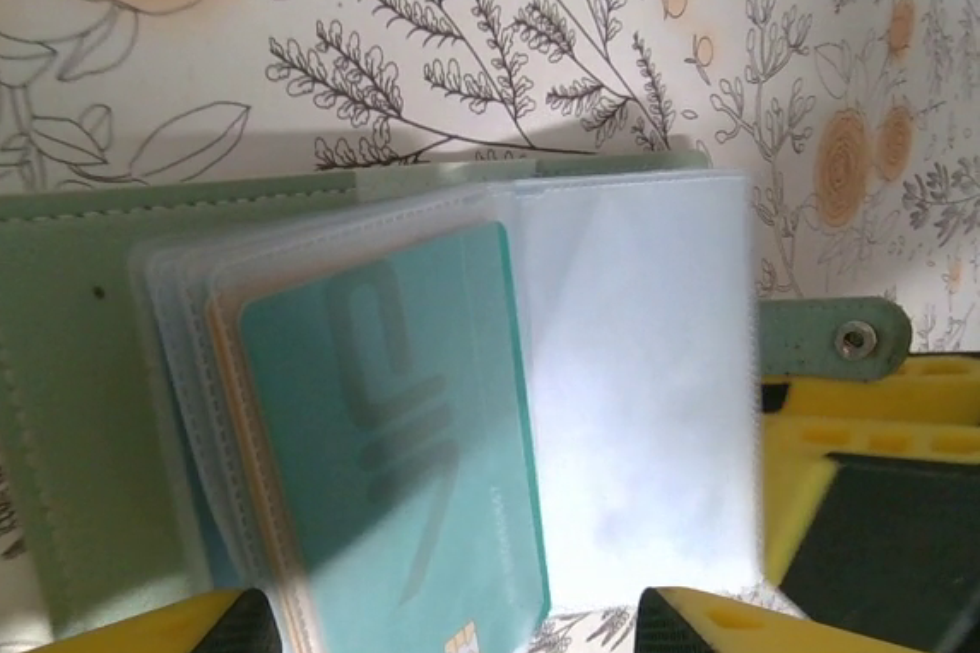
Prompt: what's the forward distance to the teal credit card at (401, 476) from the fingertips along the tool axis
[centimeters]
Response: Around 2.1 cm.

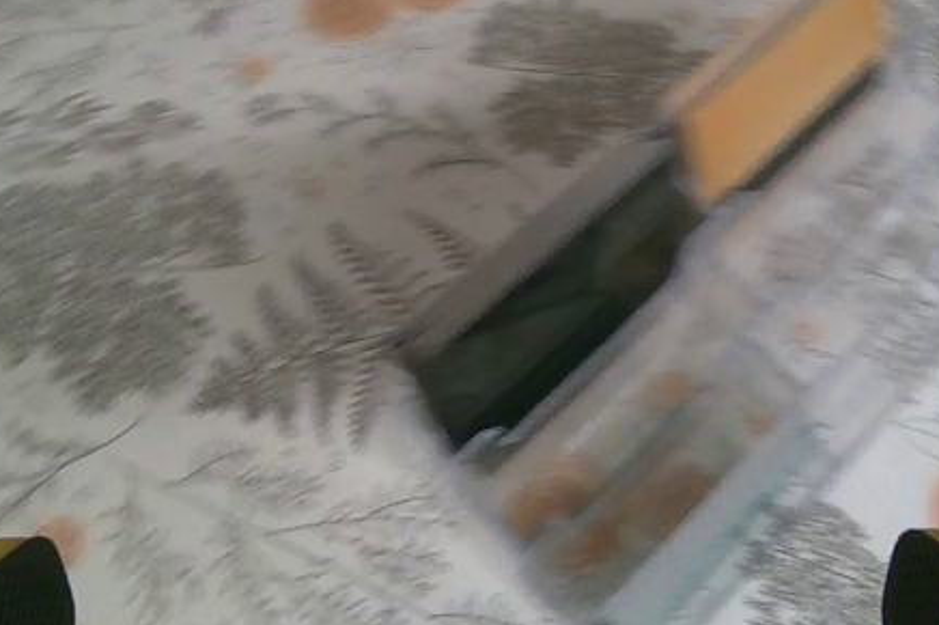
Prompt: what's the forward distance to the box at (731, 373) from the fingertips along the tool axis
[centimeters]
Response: Around 19.2 cm.

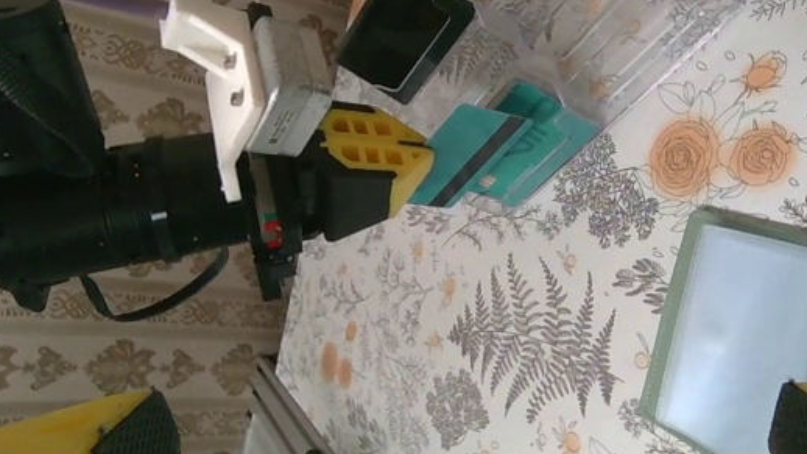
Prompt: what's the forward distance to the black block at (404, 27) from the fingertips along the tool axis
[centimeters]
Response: Around 30.0 cm.

